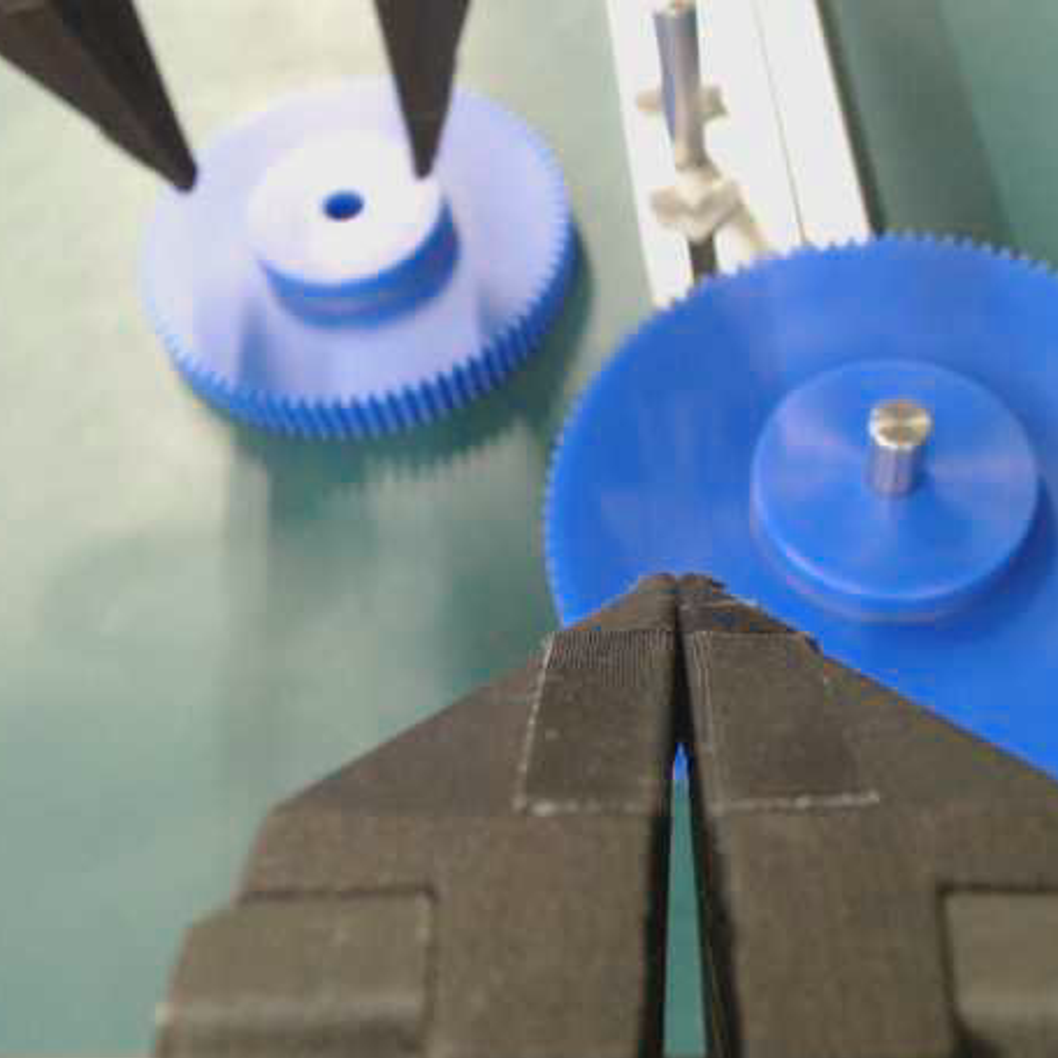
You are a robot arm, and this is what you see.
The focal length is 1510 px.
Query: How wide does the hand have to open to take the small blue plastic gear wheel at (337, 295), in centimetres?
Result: around 11.8 centimetres
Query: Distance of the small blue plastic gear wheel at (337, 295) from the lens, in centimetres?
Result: around 39.6 centimetres
